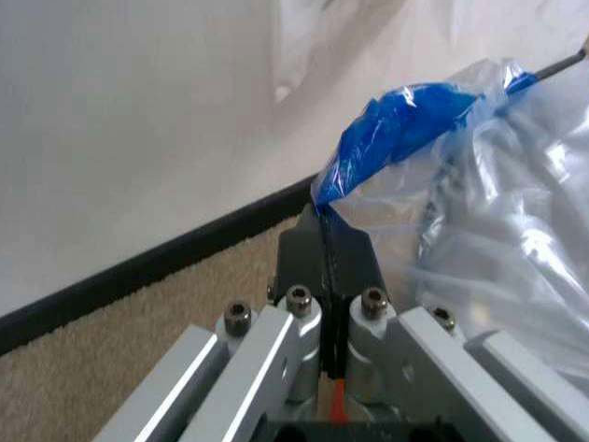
<question>Please determine how far apart pixel (34, 135) and pixel (366, 289) are. Report lengths in m. Digits only.</question>
<answer>0.289</answer>
<question>which of pixel (355, 306) and pixel (124, 22) does the camera see from farther away</question>
<answer>pixel (124, 22)</answer>
<question>Is pixel (366, 289) nearer the camera than pixel (72, 75) is?</question>
<answer>yes</answer>
<question>Would you say pixel (253, 274) is behind pixel (34, 135), depth-wise, from the camera's view?</question>
<answer>yes</answer>
<question>Compute the depth of pixel (16, 40) in camera coordinates. Report lengths in m. Digits only.</question>
<answer>0.209</answer>
<question>How distant is pixel (72, 75) from pixel (124, 22)? Report lengths in m. Digits only.</question>
<answer>0.052</answer>
